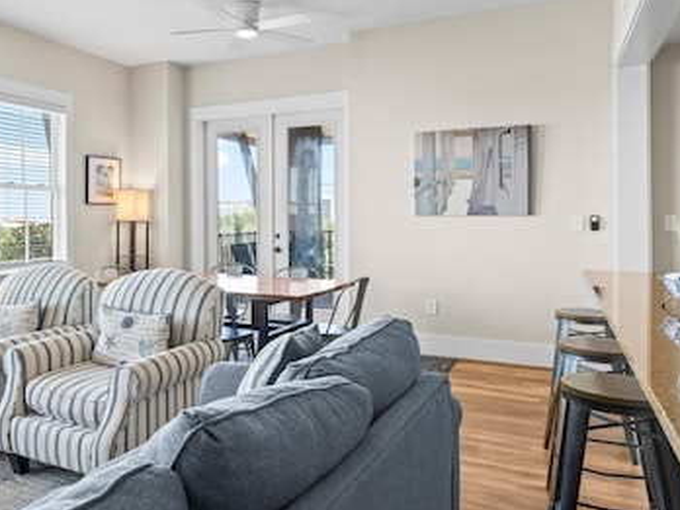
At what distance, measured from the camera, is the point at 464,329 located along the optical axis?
514cm

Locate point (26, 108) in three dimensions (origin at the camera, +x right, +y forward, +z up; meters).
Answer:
(-2.72, 4.90, 1.27)

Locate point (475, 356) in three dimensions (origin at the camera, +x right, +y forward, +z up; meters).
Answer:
(1.06, 5.10, -0.80)

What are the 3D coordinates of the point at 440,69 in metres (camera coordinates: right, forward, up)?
(0.81, 5.06, 1.54)

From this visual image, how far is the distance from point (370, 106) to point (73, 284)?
306cm

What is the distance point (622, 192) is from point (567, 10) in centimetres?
142

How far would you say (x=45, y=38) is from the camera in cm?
499

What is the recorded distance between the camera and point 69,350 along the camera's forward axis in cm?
285

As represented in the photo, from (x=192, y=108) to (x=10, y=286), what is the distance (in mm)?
3262

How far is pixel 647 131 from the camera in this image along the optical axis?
4428 mm

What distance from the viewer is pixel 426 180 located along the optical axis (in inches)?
202

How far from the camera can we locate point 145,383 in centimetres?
246

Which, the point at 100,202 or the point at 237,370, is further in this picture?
the point at 100,202

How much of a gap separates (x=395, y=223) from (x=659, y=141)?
2000 millimetres

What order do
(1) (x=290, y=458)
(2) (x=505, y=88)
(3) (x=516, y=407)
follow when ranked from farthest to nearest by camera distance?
1. (2) (x=505, y=88)
2. (3) (x=516, y=407)
3. (1) (x=290, y=458)

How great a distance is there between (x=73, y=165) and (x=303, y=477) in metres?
5.07

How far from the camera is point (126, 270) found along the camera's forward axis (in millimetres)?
6000

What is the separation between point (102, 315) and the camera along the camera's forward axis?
299 cm

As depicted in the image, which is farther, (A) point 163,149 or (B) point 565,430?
(A) point 163,149

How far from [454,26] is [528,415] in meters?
3.05

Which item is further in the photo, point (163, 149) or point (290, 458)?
point (163, 149)

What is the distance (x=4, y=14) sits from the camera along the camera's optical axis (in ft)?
14.4

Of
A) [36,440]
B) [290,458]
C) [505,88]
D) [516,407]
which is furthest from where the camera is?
[505,88]
